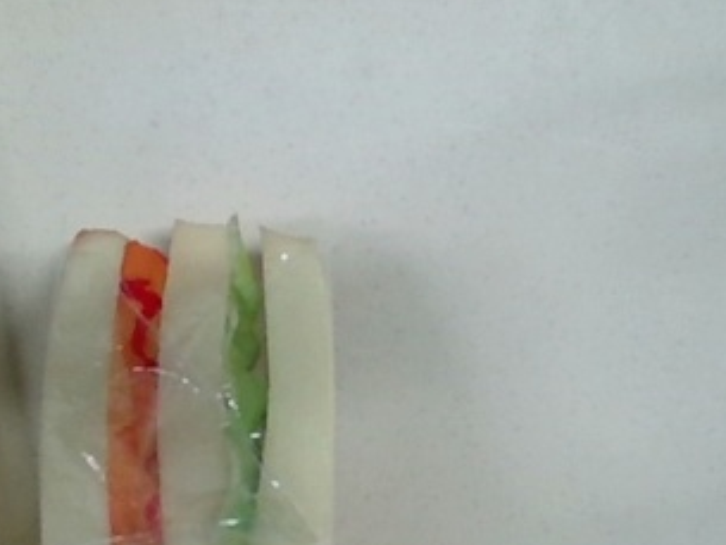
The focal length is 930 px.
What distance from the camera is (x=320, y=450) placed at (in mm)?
151

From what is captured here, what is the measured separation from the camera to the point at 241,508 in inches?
5.41

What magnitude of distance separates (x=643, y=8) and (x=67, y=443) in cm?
14.9

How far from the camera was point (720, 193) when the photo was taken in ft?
0.688

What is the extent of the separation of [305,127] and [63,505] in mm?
98

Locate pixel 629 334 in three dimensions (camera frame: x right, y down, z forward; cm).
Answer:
(6.0, 1.4, 21.0)

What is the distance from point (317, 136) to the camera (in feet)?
0.656

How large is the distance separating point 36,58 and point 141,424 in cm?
9.0

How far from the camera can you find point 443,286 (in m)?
0.205

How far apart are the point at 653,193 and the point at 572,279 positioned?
26 mm

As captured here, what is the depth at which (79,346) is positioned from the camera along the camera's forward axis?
0.516 ft

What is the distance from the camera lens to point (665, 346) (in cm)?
21.1

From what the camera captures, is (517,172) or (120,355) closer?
(120,355)

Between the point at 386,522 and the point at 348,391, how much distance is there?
0.032m

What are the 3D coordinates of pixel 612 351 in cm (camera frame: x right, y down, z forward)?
(5.6, 1.8, 21.0)

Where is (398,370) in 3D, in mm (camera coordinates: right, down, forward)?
(8, 22, 205)

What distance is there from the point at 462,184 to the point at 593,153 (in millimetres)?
29

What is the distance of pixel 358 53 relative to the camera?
20.0cm

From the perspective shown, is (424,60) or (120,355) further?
(424,60)

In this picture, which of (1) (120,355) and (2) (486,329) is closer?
(1) (120,355)

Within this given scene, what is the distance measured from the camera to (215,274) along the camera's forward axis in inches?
6.86
